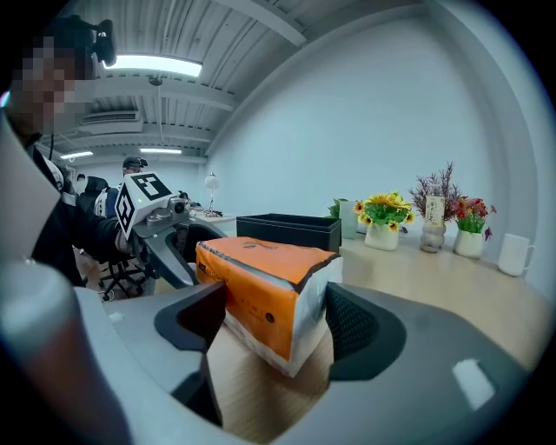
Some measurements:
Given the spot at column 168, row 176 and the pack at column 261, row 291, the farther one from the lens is the spot at column 168, row 176.
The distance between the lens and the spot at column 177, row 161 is 3.55 m.
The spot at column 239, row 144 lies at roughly 2.09 m from the camera.
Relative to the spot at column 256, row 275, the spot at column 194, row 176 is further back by 4.08 m.
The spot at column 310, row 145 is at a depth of 1.07 m.
